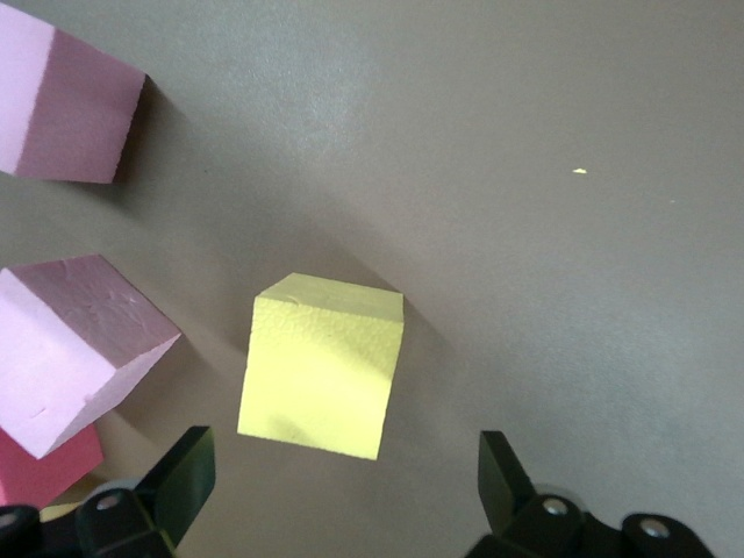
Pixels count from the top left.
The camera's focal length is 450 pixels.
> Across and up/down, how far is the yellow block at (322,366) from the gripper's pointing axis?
1.1 cm left, 2.8 cm up
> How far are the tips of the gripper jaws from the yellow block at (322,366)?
~3.5 cm
